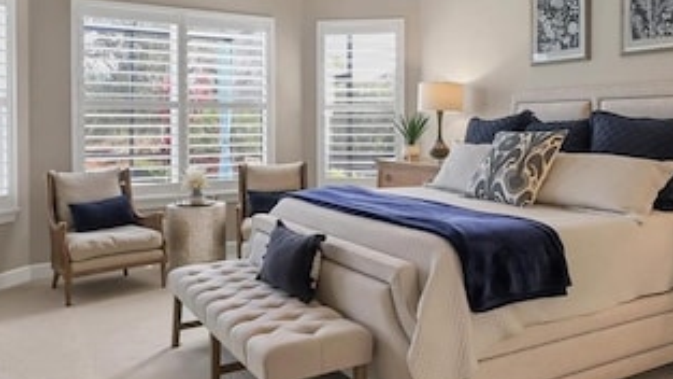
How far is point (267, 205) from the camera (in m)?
5.336
